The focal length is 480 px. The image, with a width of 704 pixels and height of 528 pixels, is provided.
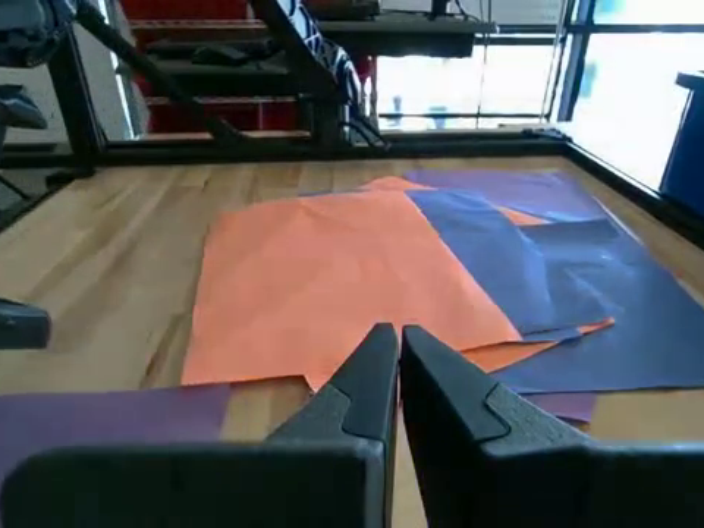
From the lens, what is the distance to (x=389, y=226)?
512 mm

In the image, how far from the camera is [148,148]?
731mm

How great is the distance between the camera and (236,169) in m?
0.698

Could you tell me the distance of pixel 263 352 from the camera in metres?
0.336

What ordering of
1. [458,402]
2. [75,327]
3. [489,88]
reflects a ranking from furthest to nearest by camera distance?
[489,88]
[75,327]
[458,402]

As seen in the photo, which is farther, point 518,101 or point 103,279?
point 518,101

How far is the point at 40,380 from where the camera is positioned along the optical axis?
1.031 feet

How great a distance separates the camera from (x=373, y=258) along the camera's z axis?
452 millimetres

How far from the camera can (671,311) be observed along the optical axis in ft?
1.232

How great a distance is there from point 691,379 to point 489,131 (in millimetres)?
575

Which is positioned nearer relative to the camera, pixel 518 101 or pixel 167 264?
pixel 167 264

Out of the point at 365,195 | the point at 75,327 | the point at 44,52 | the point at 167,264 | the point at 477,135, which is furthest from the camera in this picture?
the point at 477,135

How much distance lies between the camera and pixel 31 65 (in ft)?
0.941

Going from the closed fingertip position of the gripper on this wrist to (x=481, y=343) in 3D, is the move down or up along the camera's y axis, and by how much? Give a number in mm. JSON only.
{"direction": "down", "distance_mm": 39}

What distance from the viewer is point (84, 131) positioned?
0.692 metres

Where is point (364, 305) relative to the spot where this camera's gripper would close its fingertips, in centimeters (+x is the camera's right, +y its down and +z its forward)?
(-0.2, 1.5, 27.6)

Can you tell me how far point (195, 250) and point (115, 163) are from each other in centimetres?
33.9

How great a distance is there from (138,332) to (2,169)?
0.535m

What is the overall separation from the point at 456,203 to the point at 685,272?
24.1 cm

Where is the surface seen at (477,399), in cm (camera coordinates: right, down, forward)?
(1.8, 2.0, 6.9)

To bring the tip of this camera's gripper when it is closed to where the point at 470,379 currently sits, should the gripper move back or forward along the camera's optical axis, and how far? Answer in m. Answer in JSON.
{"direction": "back", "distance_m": 0.033}

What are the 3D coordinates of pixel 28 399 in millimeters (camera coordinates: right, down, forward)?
(-204, 86, 300)

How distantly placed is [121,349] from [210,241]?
171mm

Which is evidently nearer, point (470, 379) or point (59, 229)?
point (470, 379)

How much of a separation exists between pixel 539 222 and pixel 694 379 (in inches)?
9.87

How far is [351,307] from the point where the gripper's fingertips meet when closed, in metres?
0.275

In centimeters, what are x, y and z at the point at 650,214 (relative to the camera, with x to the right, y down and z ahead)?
(34.8, -5.7, 54.7)
